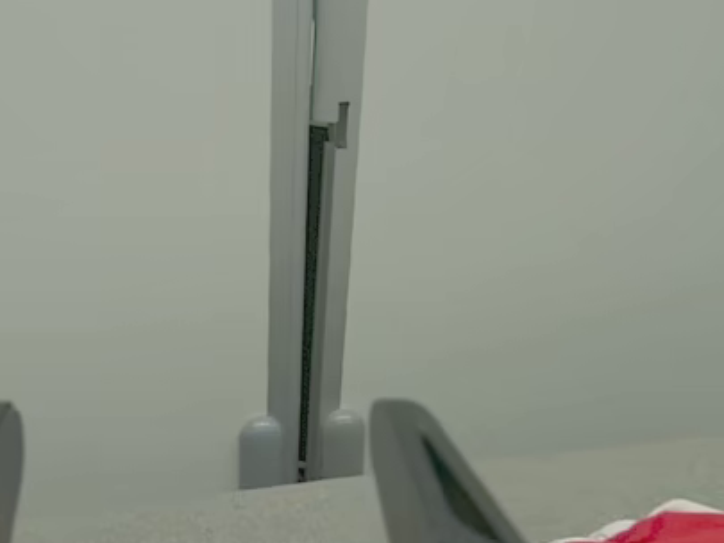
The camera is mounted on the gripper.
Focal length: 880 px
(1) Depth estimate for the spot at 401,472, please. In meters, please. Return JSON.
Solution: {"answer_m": 0.093}
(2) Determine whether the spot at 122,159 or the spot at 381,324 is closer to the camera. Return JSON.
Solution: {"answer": "spot at 122,159"}
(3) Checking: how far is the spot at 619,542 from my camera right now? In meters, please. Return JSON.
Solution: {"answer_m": 0.307}
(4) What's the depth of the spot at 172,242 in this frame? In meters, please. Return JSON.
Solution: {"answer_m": 0.671}
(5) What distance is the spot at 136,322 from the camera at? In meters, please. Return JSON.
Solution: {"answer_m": 0.681}
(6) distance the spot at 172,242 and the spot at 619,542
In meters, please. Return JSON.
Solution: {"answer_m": 0.446}
